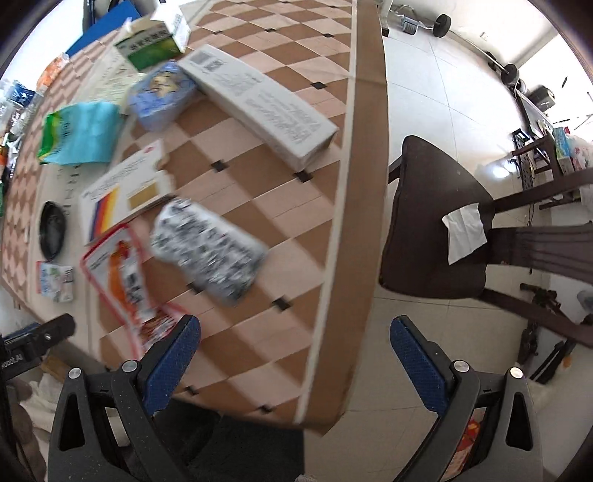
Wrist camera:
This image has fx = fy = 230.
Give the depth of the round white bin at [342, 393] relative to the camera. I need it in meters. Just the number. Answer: not in this picture
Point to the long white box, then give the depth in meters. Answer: [259, 99], 0.170 m
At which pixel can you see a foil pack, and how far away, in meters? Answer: [208, 247], 0.191 m
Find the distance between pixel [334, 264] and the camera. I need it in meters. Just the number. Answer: 0.197
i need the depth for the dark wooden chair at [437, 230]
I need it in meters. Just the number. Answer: 0.518
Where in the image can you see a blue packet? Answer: [163, 93]
